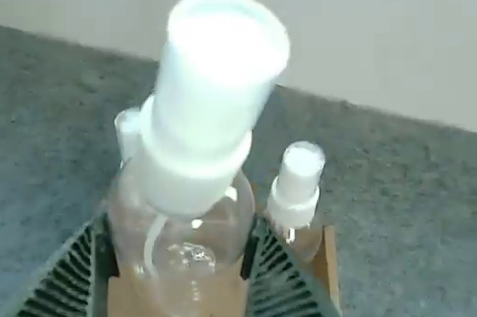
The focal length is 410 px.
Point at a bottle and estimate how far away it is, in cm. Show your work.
Position in the image: (294, 194)
Endpoints: (268, 200), (317, 201)
Size in pixels = sqrt((317 - 268)**2 + (201 - 200)**2) = 49 px
Real size ~ 2.2 cm
Depth = focal length * real size / size in pixels = 410 * 2.2 / 49 = 18.4 cm
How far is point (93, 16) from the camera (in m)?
0.421
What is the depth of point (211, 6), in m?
0.062
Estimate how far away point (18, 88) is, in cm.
40.5
